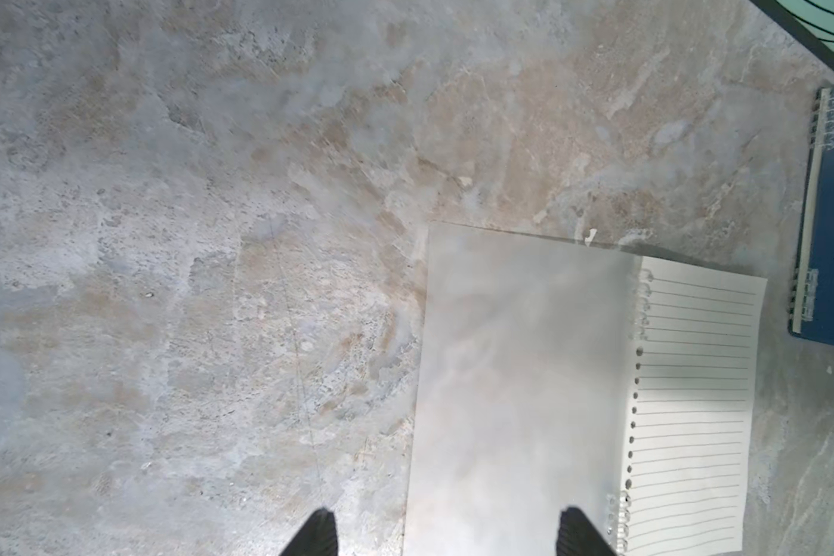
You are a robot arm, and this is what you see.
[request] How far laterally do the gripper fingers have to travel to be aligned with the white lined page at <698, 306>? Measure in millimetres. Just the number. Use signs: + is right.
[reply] +191
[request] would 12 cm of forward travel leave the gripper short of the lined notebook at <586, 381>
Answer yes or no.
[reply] yes
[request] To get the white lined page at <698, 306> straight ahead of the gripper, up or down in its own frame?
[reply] down
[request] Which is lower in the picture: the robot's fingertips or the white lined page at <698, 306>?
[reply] the robot's fingertips
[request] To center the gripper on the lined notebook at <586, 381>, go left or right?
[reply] right
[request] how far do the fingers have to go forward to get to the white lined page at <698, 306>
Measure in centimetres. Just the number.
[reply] 20.5
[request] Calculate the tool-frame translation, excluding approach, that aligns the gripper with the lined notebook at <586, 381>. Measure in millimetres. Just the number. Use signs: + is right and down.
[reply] +94, +84
